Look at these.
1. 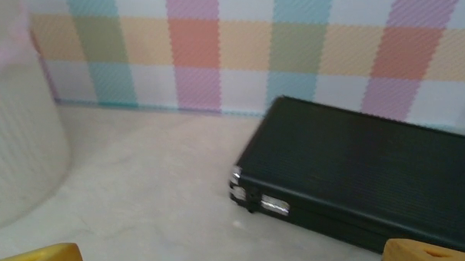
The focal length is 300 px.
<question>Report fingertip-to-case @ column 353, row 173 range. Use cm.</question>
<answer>31.3</answer>
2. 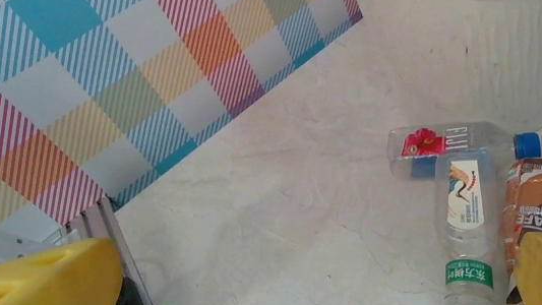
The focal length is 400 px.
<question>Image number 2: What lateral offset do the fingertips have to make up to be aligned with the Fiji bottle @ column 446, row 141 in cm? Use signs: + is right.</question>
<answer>14.9</answer>
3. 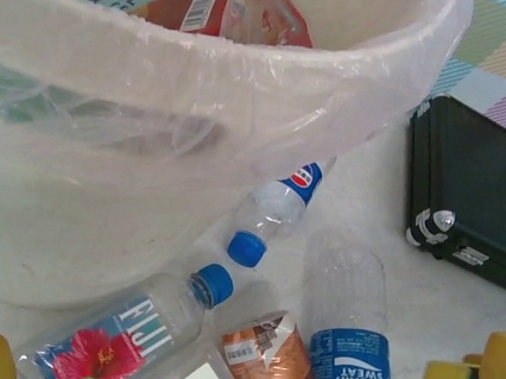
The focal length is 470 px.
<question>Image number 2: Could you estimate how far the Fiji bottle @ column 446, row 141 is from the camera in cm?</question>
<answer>44.5</answer>
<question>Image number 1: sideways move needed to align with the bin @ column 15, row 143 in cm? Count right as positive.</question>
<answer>-24.5</answer>
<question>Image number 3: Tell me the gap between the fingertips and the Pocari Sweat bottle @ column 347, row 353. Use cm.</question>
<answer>29.3</answer>
